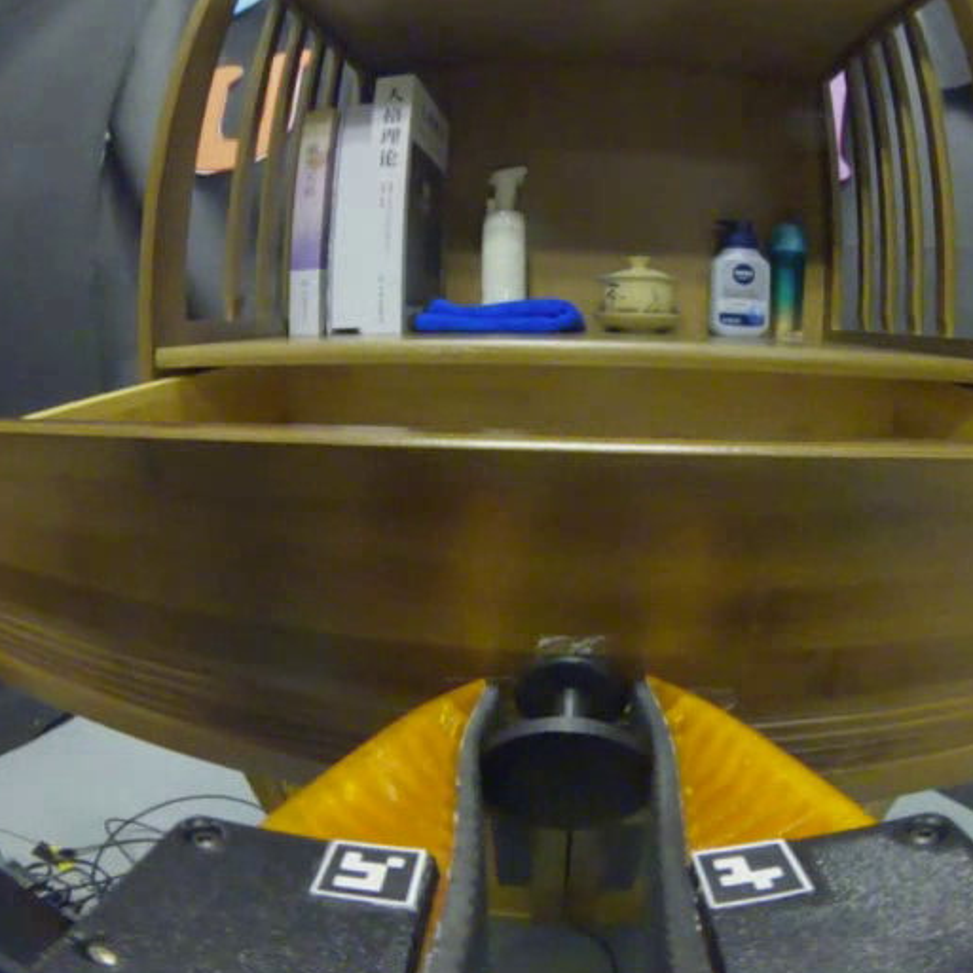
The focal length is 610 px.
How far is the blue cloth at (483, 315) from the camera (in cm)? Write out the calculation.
Physical size ≈ 13.7 cm
Edge pixels: (418, 315), (581, 317)
Size in pixels = √((581 − 418)² + (317 − 315)²) = 163 px
Depth = focal length × physical size / size in pixels = 610 × 13.7 / 163 = 51.3 cm
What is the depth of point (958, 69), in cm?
71.5
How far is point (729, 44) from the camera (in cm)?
48.3
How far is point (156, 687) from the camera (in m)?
0.139
